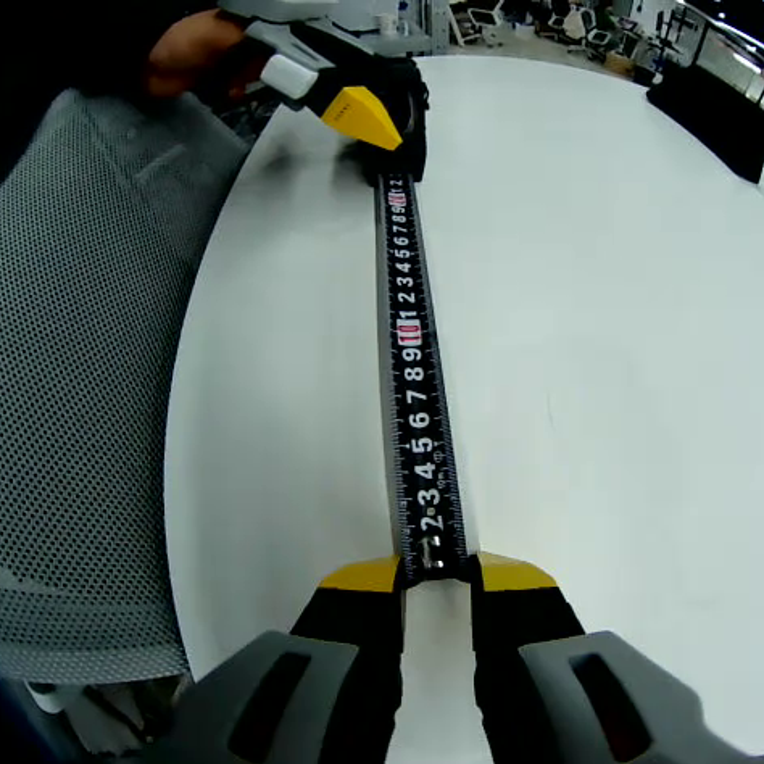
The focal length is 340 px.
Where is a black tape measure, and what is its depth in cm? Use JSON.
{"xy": [423, 482], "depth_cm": 12.5}
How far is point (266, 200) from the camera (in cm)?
20.4
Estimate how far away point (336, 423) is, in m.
0.14
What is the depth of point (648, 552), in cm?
11.8
